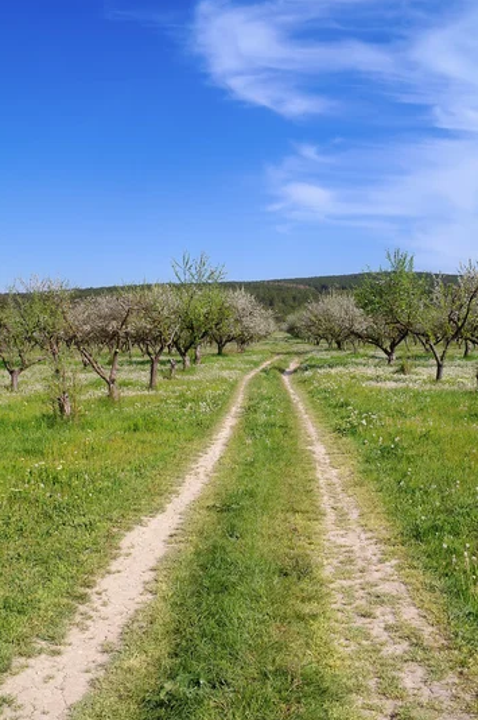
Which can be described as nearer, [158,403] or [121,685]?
[121,685]

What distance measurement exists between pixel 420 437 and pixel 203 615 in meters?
11.4

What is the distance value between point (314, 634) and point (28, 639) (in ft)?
12.1

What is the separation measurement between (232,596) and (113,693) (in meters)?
2.10

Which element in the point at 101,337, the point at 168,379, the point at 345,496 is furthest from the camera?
the point at 101,337

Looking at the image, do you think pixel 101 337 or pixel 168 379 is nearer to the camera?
pixel 168 379

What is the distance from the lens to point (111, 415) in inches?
820

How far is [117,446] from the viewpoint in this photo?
15.5 m

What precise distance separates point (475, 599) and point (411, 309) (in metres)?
39.3

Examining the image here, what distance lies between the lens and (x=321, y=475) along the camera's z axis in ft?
44.1

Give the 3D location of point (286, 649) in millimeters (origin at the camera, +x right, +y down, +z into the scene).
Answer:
(568, 3484, 6016)

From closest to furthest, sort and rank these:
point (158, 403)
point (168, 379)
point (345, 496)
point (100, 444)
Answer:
point (345, 496) < point (100, 444) < point (158, 403) < point (168, 379)

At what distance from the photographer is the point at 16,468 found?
43.5ft

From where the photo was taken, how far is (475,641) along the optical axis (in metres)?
6.20

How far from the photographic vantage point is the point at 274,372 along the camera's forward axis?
141 feet

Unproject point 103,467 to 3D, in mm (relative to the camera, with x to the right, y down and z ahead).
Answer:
(-3621, 2855, 13415)

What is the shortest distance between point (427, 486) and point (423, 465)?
1.40 metres

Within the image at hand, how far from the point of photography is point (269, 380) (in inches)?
1435

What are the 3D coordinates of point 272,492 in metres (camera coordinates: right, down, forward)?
(0.79, 3.12, 11.80)

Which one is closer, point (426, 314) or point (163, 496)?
point (163, 496)

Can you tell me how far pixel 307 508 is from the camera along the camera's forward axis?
1088cm

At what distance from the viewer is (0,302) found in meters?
57.4

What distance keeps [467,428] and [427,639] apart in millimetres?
12459
